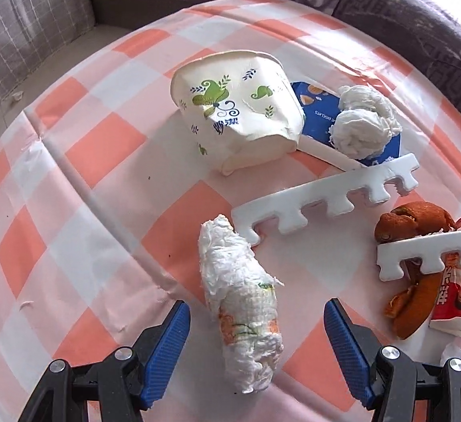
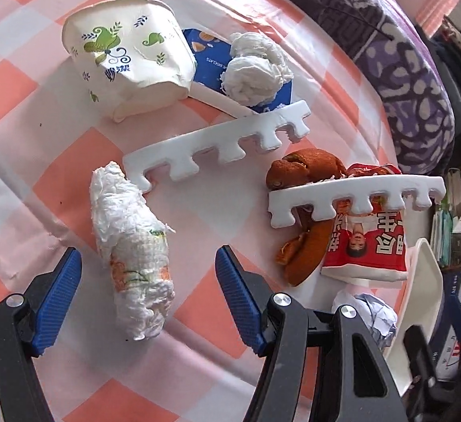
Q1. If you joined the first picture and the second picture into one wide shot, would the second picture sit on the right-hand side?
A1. yes

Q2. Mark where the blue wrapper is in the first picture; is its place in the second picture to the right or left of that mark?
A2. left

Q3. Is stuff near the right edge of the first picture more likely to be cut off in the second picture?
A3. no

